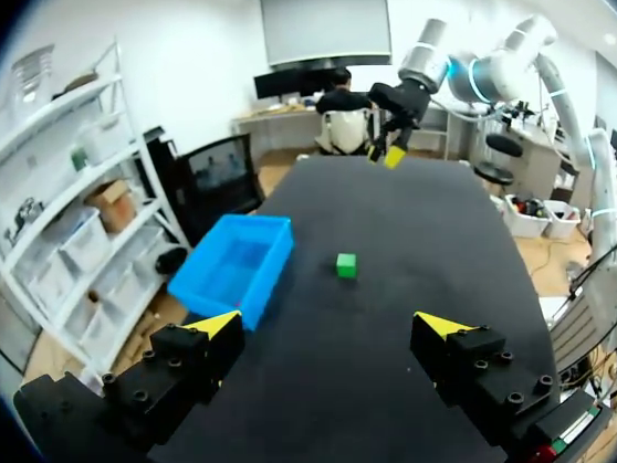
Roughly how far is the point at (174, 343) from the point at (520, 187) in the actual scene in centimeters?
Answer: Looks like 250.2 centimetres.
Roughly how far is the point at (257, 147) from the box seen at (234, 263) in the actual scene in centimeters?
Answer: Looks like 303.9 centimetres.
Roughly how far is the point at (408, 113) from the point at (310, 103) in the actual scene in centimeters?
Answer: Looks like 250.7 centimetres.
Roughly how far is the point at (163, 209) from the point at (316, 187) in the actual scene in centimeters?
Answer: Looks like 118.0 centimetres.
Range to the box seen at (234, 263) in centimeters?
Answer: Roughly 48.6 centimetres from the viewpoint.
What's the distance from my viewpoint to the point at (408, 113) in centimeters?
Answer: Estimated at 35.6 centimetres.
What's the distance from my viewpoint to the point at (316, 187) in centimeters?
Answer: The depth is 72.4 centimetres.
